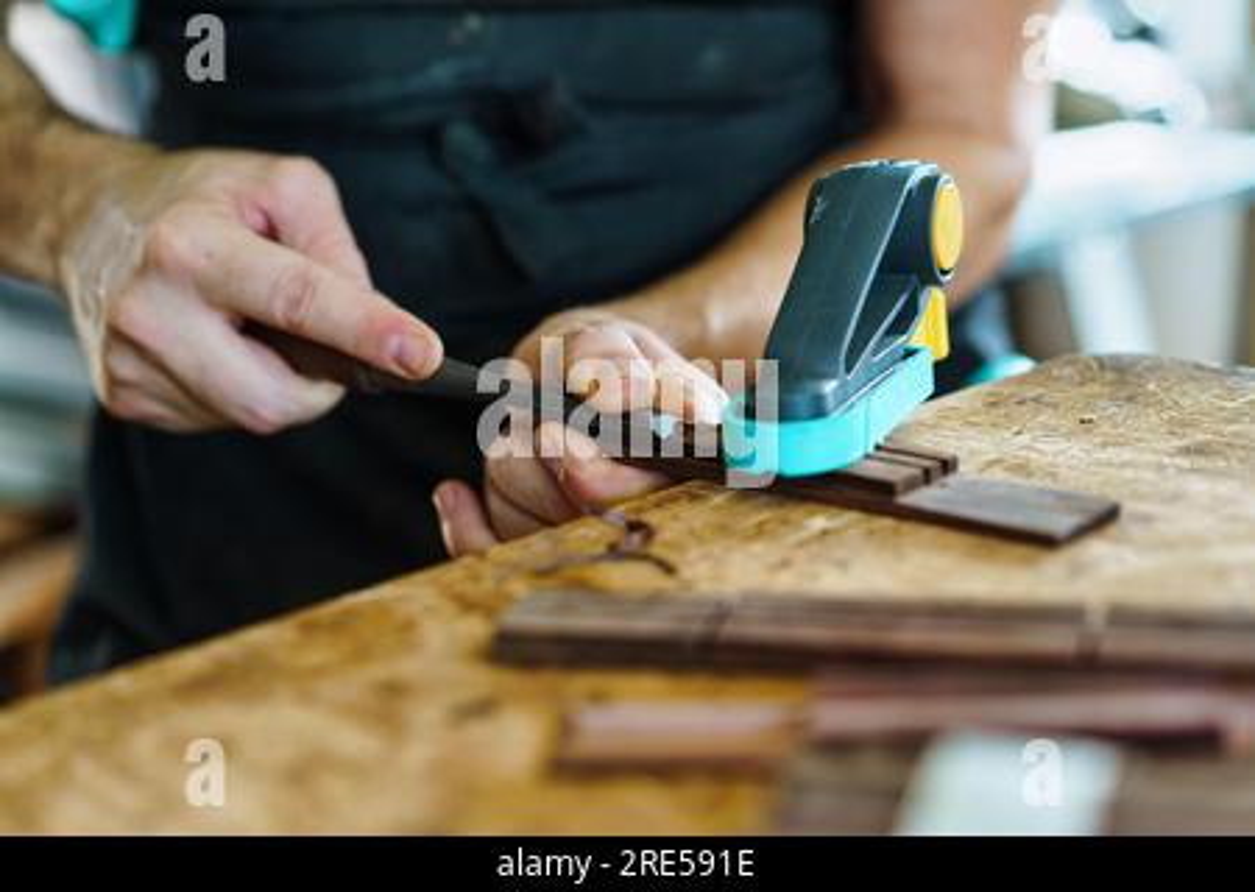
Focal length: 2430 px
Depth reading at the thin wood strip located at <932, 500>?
The distance from the camera to the thin wood strip located at <932, 500> is 99.5 cm.
